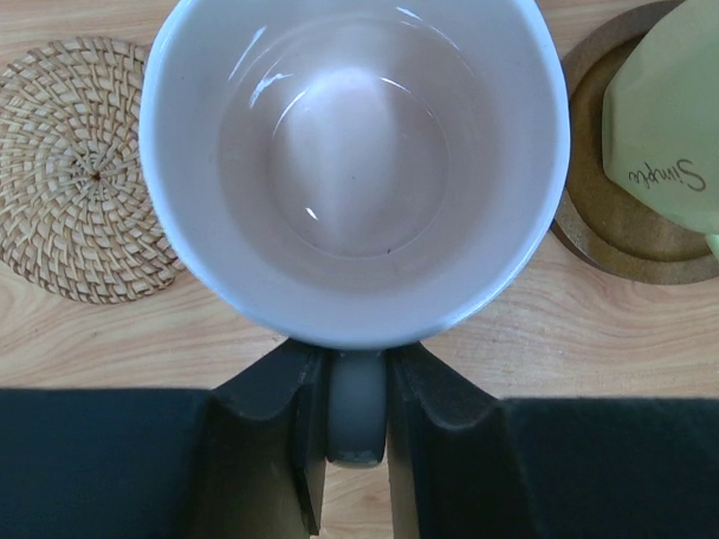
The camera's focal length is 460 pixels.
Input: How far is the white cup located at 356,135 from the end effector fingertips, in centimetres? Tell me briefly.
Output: Right now, the white cup located at 356,135 is 5.7 centimetres from the gripper tips.
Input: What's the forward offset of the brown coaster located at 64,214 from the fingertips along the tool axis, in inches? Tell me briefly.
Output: The approach-axis offset between the TCP and the brown coaster located at 64,214 is 2.0 inches.
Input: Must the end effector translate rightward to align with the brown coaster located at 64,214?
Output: No
